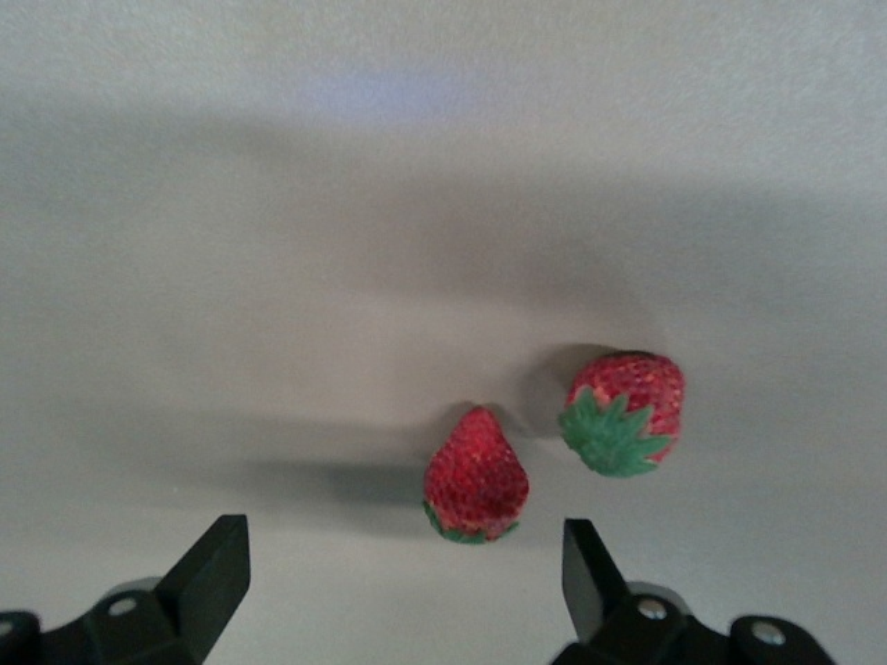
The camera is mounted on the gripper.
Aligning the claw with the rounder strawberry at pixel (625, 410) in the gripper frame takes six centimetres right and four centimetres up.
